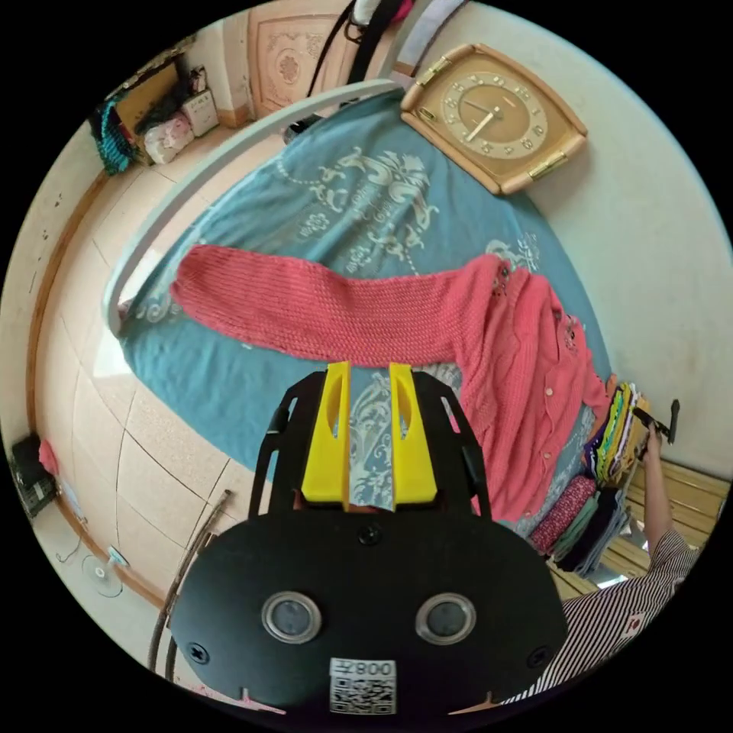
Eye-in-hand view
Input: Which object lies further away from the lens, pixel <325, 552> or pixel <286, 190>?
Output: pixel <286, 190>
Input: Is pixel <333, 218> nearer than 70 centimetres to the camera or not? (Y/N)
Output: Y
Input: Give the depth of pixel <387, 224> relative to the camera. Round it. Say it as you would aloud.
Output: thirty-six centimetres
